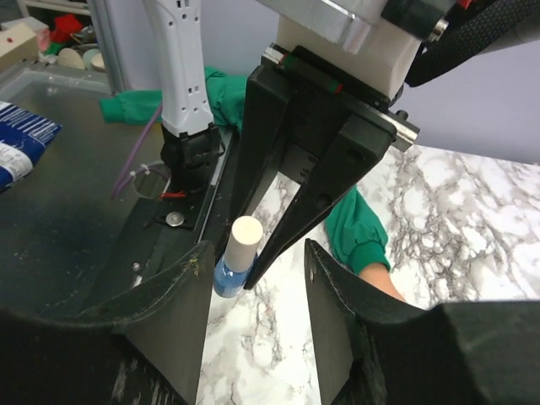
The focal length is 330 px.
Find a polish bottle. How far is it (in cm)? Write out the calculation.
Pixel: (234, 265)
Edges: (224, 251), (253, 263)
Size in pixels = sqrt((253 - 224)**2 + (263 - 251)**2) = 31 px
Actual size ~ 1.7 cm
Distance from the camera = focal length * actual size / size in pixels = 330 * 1.7 / 31 = 18.1 cm
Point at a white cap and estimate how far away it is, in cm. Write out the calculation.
Pixel: (246, 232)
Edges: (229, 239), (256, 249)
Size in pixels = sqrt((256 - 229)**2 + (249 - 239)**2) = 29 px
Actual size ~ 1.4 cm
Distance from the camera = focal length * actual size / size in pixels = 330 * 1.4 / 29 = 15.9 cm
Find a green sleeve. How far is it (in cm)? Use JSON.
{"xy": [357, 234], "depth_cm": 50.2}
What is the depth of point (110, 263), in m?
0.50
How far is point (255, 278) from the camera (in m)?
0.20
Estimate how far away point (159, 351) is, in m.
0.08
